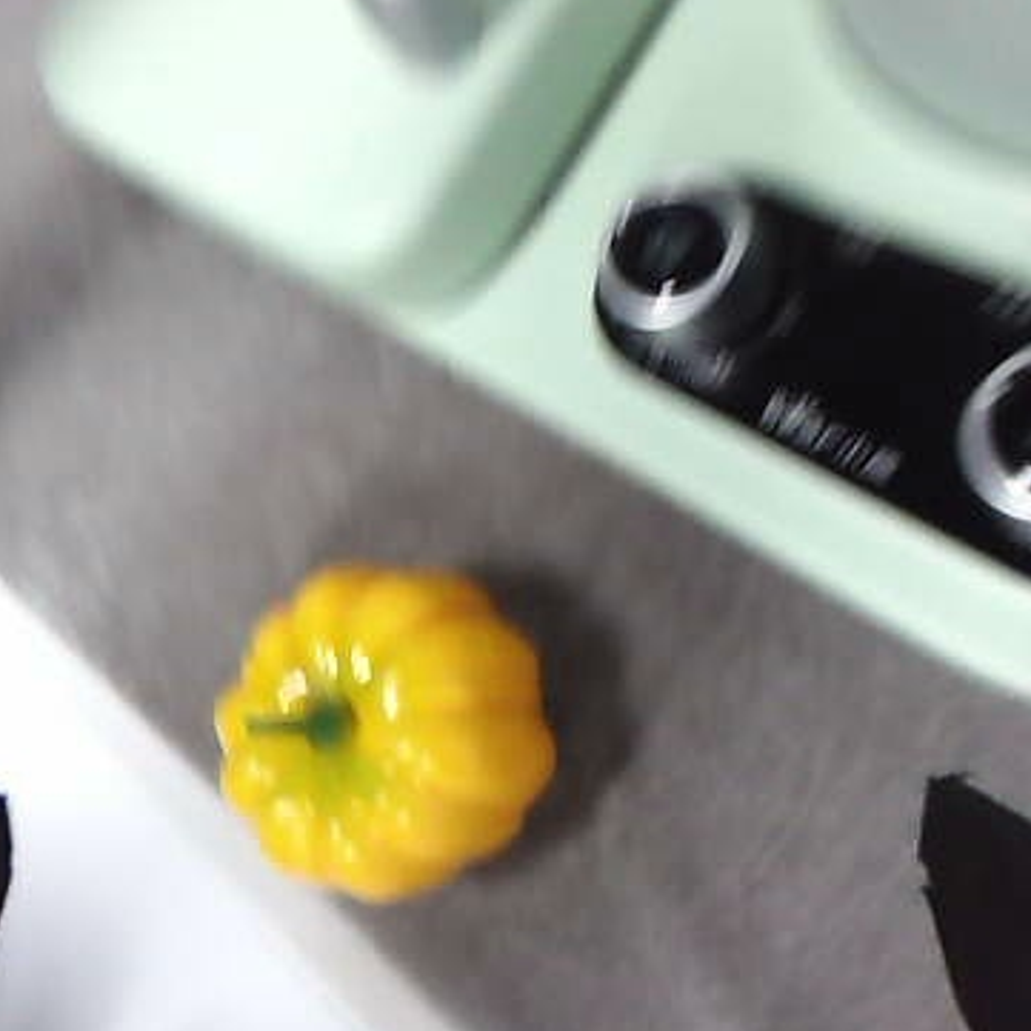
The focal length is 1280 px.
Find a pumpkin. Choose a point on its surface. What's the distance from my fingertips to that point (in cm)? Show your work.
Where the fingertips would meet: pixel (475, 825), depth ≈ 12.3 cm
Pumpkin: pixel (381, 729), depth ≈ 29.6 cm
Forward = object depth - fingertip depth = 29.6 - 12.3 = 17.3 cm
Right of the fingertips ≈ -2.0 cm
Down from the fingertips ≈ 2.0 cm
Total distance = sqrt(forward^2 + right^2 + down^2) = sqrt(17.3^2 + (-2.0)^2 + 2.0^2) = 17.5 cm
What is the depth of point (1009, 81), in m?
0.222
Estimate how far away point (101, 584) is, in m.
0.424
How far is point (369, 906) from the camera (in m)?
0.344
